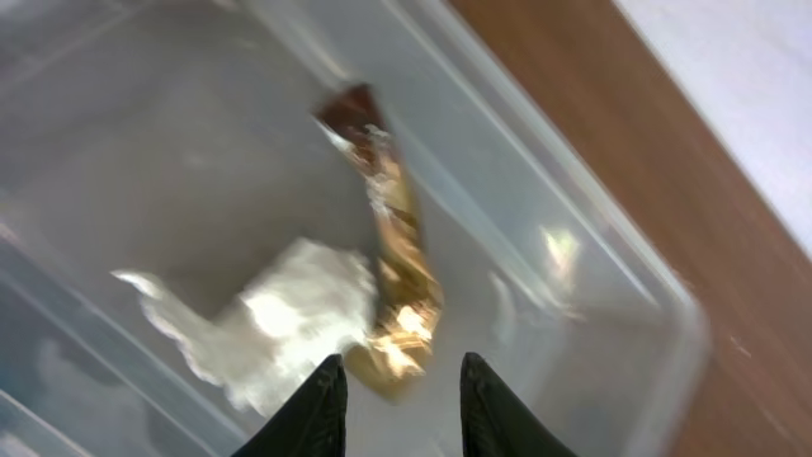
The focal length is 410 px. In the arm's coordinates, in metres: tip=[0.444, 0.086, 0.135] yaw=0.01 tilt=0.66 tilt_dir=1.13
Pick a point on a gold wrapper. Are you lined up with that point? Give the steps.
Gold wrapper: pixel (387, 362)
Spot straight below the gripper: (334, 329)
Offset right in the image ≈ 0.029 m
Offset up in the image ≈ -0.017 m
Image right, in the arm's axes = (cos(yaw), sin(yaw)) = (cos(0.01), sin(0.01)) = (1.000, 0.010)
Image up, in the arm's axes = (-sin(yaw), cos(yaw)) = (-0.010, 1.000)
Move = offset right × image right + offset up × image up = 0.029 × (1.000, 0.010) + (-0.017) × (-0.010, 1.000) = (0.029, -0.017) m
New position = tip + move = (0.444, 0.086) + (0.029, -0.017) = (0.473, 0.069) m
Distance to move = √(0.029² + (-0.017)²) = 0.034 m
Lined up (within 0.02 m)? 0.034 ≥ 0.02, so no
